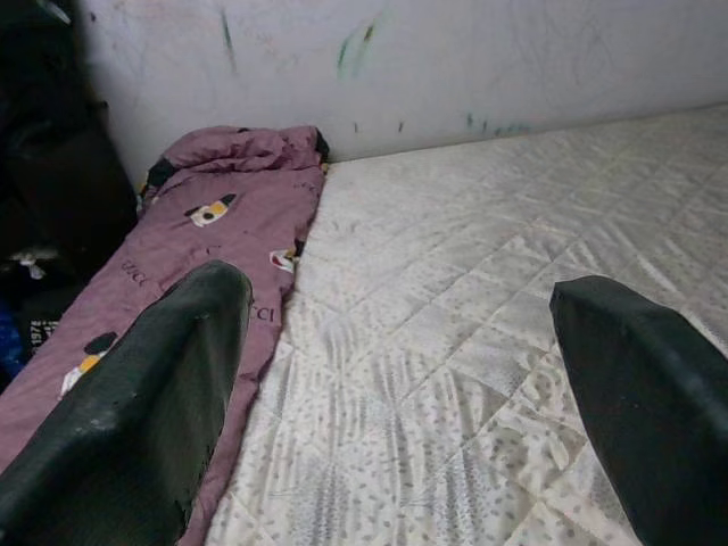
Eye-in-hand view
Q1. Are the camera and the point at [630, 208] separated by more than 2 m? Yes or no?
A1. no

